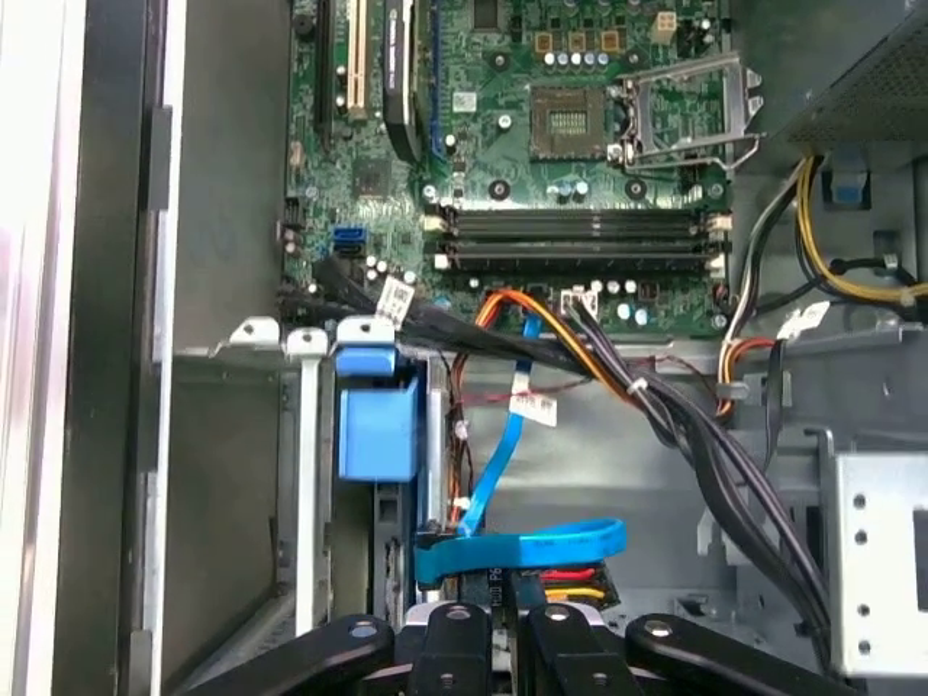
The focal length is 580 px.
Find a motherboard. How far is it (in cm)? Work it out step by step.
Position in the image: (532, 145)
Edge pixels: (289, 144), (728, 171)
Apparent span = √((728 - 289)² + (171 - 144)²) = 440 px
Real span ≈ 24.6 cm
Distance from the camera = focal length × real span / apparent span = 580 × 24.6 / 440 = 32.4 cm
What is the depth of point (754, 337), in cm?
28.7
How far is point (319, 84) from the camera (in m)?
0.323
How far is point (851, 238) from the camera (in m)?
0.319
